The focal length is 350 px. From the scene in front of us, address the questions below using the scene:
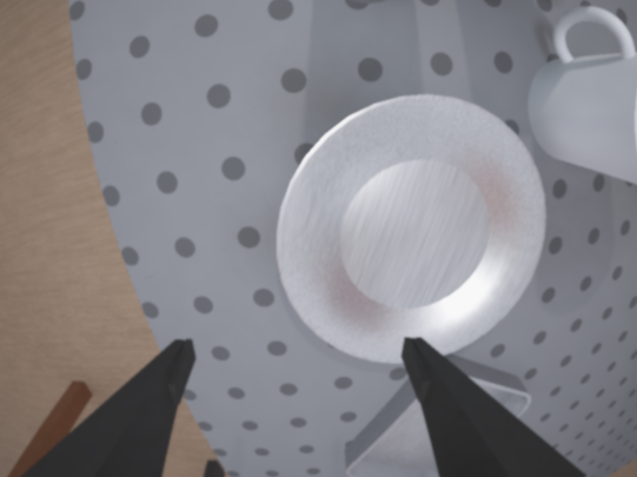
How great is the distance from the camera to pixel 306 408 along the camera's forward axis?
1.082 ft

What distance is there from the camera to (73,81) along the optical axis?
2.585 ft

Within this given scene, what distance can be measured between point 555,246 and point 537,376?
0.17m

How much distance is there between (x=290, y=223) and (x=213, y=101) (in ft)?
0.34

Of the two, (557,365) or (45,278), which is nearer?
(557,365)

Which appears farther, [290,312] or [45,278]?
[45,278]

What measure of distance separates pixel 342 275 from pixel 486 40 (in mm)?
215

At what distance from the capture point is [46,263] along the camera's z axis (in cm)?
99.6

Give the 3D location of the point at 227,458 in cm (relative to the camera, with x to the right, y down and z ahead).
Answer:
(-11.0, 27.7, 36.6)

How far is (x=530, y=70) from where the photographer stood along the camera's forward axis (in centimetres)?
21.9

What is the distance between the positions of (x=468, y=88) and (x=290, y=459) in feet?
1.41

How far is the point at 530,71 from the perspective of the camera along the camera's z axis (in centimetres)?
21.9

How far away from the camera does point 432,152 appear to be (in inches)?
9.30

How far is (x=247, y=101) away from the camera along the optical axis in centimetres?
22.6

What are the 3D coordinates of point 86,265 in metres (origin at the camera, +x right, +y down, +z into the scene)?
(-0.789, 0.097, 1.002)

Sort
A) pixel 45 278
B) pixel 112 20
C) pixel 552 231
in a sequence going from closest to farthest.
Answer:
1. pixel 112 20
2. pixel 552 231
3. pixel 45 278

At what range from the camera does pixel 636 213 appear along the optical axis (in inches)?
10.43
